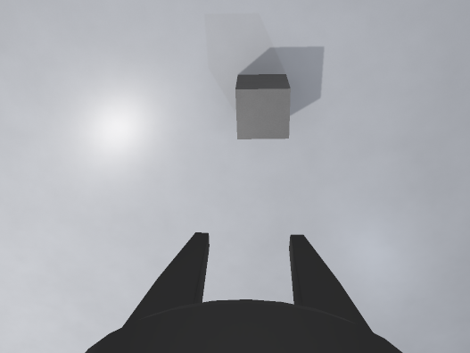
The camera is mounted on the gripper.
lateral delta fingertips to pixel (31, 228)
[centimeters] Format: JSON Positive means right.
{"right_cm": -21}

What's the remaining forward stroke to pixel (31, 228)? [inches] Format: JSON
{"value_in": 6}

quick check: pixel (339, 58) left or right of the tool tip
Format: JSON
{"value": "right"}

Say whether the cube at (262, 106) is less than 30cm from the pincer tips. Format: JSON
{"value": true}

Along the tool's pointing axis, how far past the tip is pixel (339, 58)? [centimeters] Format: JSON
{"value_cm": 17}

